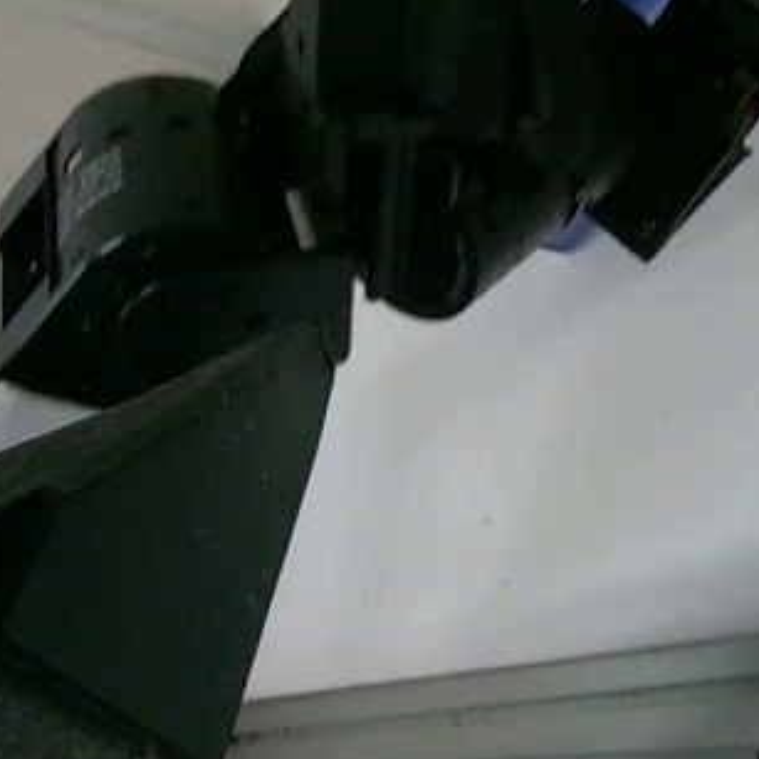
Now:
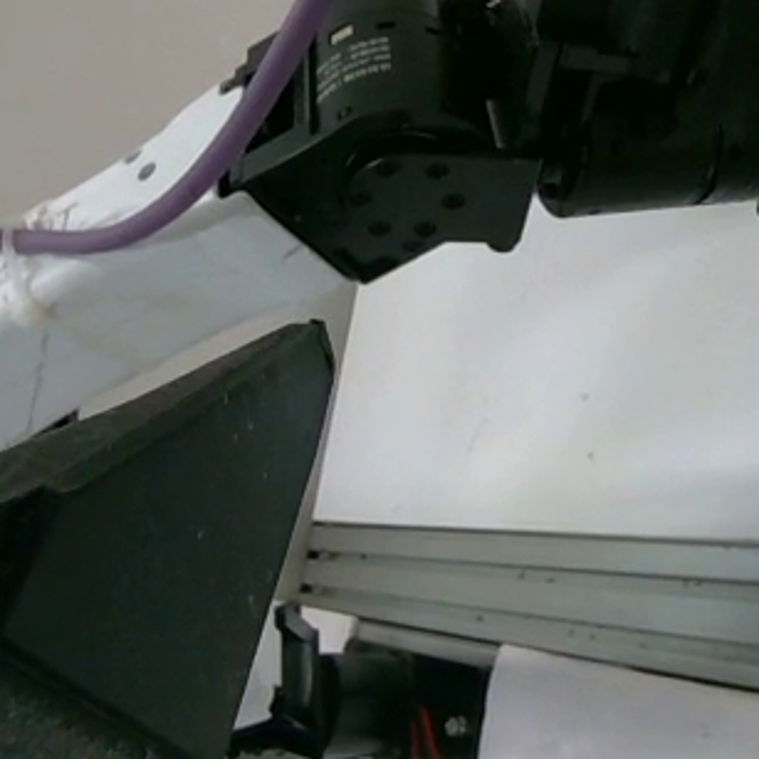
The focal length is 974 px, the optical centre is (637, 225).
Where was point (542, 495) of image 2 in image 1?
[463, 632]
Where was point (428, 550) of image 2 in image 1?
[354, 712]
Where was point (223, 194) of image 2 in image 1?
moved
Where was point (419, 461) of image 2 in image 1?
[330, 618]
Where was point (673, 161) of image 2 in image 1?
moved
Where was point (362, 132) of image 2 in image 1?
moved
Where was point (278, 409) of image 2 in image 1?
on the gripper
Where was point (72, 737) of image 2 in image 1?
on the gripper
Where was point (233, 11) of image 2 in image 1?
hidden
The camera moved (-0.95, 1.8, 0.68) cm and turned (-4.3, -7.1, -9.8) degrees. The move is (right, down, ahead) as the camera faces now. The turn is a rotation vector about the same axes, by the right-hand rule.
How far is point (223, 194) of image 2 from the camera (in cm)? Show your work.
Match in image 1: it moved, so can't triangulate
Estimated depth ≈ 26.8 cm
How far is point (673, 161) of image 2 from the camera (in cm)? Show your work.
Match in image 1: it moved, so can't triangulate
Estimated depth ≈ 29.5 cm
